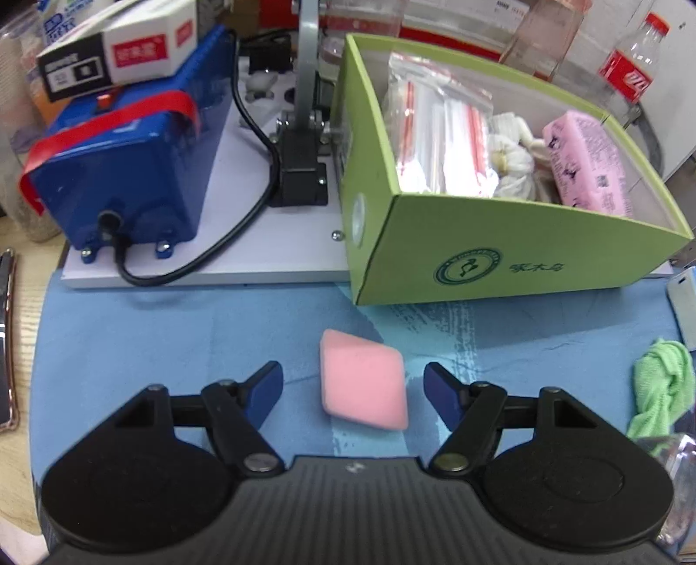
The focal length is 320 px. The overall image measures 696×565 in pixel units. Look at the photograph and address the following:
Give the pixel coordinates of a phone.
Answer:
(6,347)

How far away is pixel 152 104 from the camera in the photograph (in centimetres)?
11.9

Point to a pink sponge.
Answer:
[363,384]

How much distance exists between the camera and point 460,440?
69mm

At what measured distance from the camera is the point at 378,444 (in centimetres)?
16.2

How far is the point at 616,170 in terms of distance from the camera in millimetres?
176

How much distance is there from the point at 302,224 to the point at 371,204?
0.080 m

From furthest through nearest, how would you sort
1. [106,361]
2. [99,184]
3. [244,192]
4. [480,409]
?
1. [244,192]
2. [106,361]
3. [99,184]
4. [480,409]

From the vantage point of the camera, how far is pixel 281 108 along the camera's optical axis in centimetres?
24.5

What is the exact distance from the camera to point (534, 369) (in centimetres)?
19.7

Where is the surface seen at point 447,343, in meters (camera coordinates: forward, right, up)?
(0.195, 0.056, -0.034)

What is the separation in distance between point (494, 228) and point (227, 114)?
9.33 inches

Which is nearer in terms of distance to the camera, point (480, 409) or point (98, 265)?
point (480, 409)

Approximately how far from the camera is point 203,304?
17.8 centimetres

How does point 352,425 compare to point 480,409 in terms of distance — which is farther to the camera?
point 352,425

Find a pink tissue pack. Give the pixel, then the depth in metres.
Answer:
(587,160), 0.169 metres

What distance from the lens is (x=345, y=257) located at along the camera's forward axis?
0.192m

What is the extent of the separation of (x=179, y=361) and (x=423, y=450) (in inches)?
5.79

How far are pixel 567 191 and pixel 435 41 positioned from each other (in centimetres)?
20.6

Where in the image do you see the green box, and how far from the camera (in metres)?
(500, 260), 0.150 metres

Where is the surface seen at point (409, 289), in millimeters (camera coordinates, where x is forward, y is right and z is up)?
(166, 27, 0)
